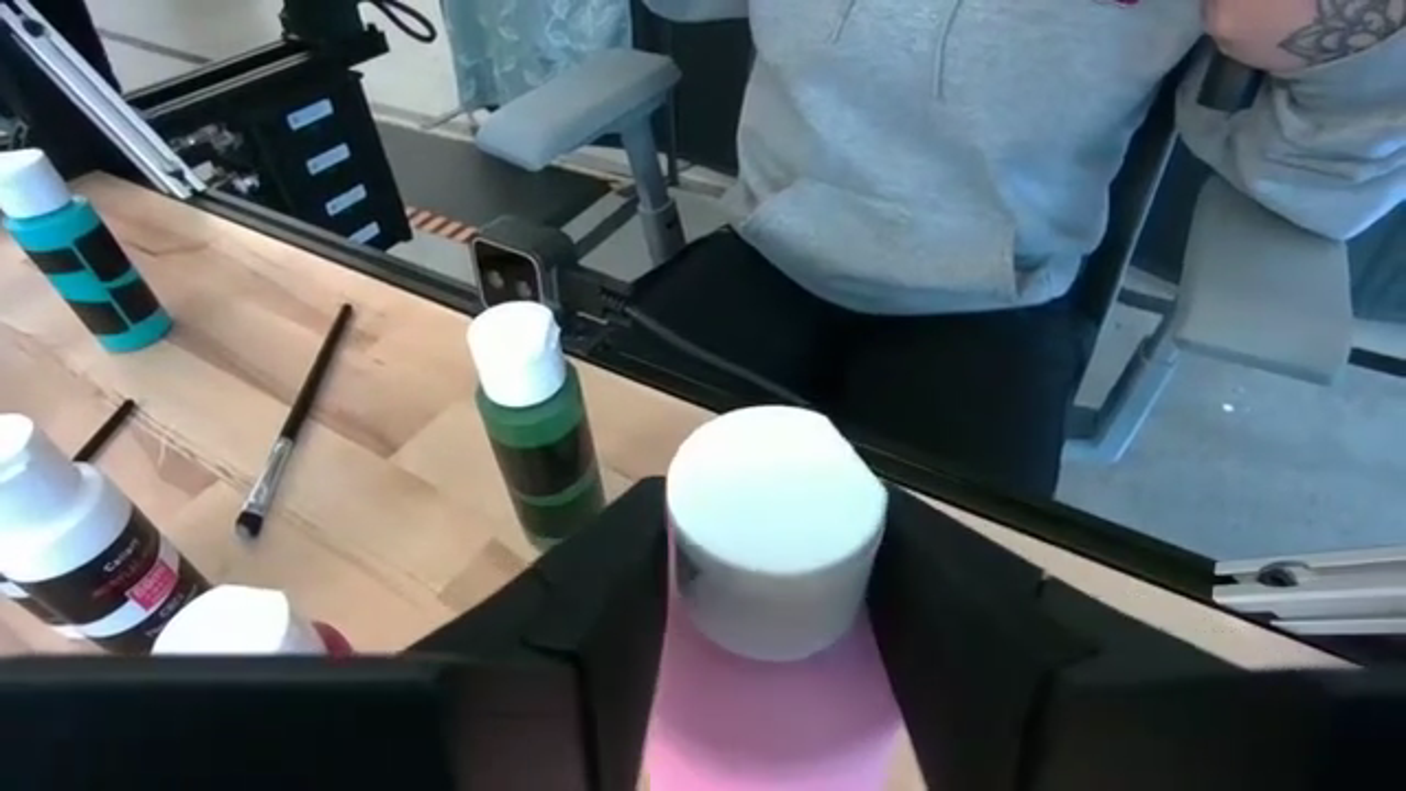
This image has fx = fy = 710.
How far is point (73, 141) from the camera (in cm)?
51.5
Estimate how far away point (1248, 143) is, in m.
0.499
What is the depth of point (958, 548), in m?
0.080
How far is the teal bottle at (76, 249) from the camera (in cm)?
32.4
